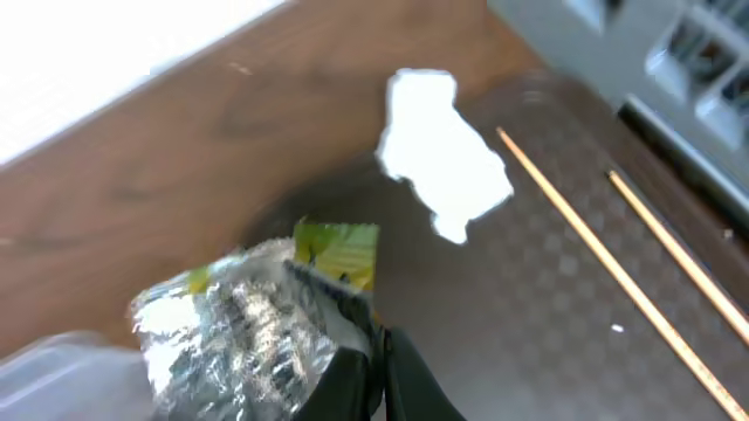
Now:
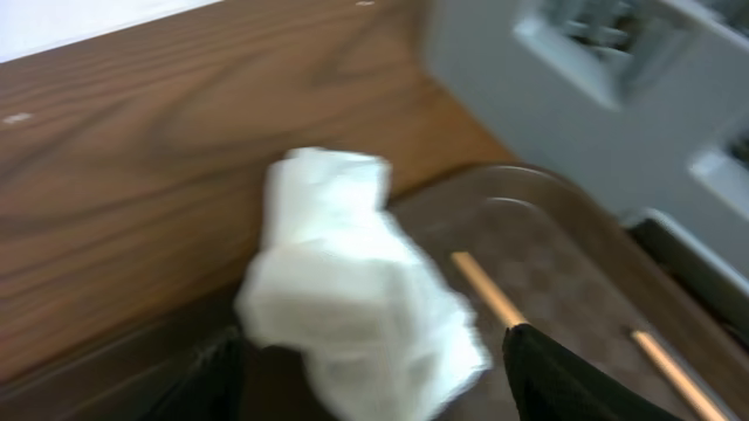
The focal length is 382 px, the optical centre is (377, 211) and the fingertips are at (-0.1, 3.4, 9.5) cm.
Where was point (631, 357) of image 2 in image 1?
[606, 190]
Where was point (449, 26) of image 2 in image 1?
out of view
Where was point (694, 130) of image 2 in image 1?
[648, 37]
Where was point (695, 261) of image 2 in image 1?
[653, 127]
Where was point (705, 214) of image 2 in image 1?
[655, 94]
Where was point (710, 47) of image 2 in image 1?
out of view
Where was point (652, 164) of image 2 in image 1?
[626, 62]
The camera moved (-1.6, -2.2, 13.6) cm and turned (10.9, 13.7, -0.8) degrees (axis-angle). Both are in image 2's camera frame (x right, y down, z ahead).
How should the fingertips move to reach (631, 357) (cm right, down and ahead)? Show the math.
In image 1: (606, 190)
Lens distortion: small
With the camera's turn undone = (606, 190) rotated by (-10.9, -13.7, 0.8) degrees = (496, 264)
Disparity in x = 496 - 631 = -135 px
Pixels from centre = 496 - 377 = 119 px
Depth = (focal length * move right - pixels from centre * move ahead) / disparity = (382 * (-1.6) - 119 * 13.6) / (-135) = (-611.2 - 1618.4) / (-135) = -2229.6 / (-135) = 16.5 cm
Right of the camera ≈ 11.1 cm
Down from the camera ≈ 6.4 cm
Offset = (right, down, depth) - fingertips = (11.1, 6.4, 16.5) - (-0.1, 3.4, 9.5) = (11.2, 3.0, 7.0) cm
Would the fingertips close on that exact spot? no
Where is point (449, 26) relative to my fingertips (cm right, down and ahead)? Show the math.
In image 1: out of view, so can't triangulate
Depth ≈ 22.3 cm
Right of the camera = (x - centre x) * depth / focal length = (449 - 377) * 22.3 / 382 = 4.2 cm
Down from the camera = (y - centre y) * depth / focal length = (26 - 211) * 22.3 / 382 = -10.8 cm
Offset = (right, down, depth) - fingertips = (4.2, -10.8, 22.3) - (-0.1, 3.4, 9.5) = (4.3, -14.2, 12.8) cm
Would the fingertips close on that exact spot? no
